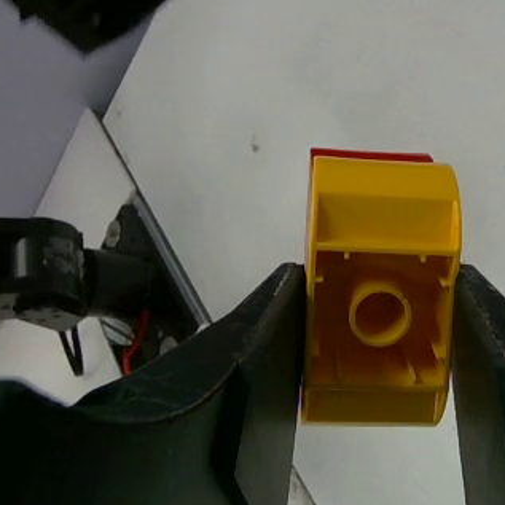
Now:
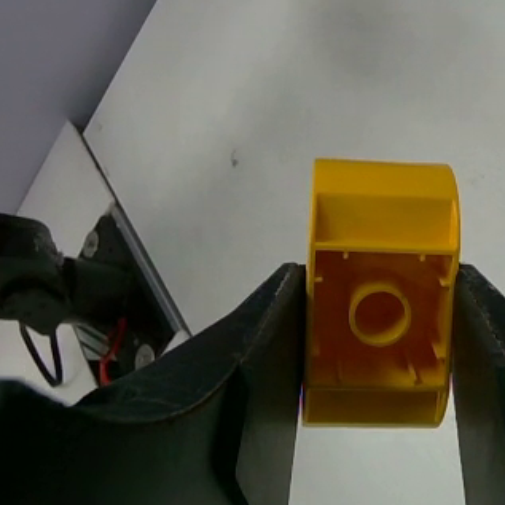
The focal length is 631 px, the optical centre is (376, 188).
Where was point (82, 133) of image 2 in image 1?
[101, 119]
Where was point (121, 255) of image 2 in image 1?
[144, 245]
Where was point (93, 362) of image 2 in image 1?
[119, 351]
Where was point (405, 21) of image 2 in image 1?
out of view
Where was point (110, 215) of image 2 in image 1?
[131, 204]
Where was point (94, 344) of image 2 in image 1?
[119, 336]
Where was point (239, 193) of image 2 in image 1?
[261, 180]
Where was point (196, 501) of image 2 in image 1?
on the gripper
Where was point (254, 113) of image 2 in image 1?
[273, 96]
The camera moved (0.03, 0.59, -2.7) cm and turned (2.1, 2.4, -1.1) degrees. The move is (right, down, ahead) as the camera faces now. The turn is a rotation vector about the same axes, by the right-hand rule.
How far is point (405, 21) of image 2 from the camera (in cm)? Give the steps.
Match in image 1: out of view, so can't triangulate
Depth ≈ 47.8 cm
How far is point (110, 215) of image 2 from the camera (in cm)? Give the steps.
Match in image 1: (131, 204)
Lens distortion: small
With the camera's turn undone = (131, 204) rotated by (-2.1, -2.4, 1.1) degrees = (99, 223)
Parallax in x = 99 - 110 = -11 px
Pixels from centre = 99 - 376 = -277 px
Depth = (focal length * move right - pixels from centre * move ahead) / parallax = (631 * 0.03 - (-277) * (-2.7)) / (-11) = (18.93 - 747.9) / (-11) = -728.97 / (-11) = 66.3 cm
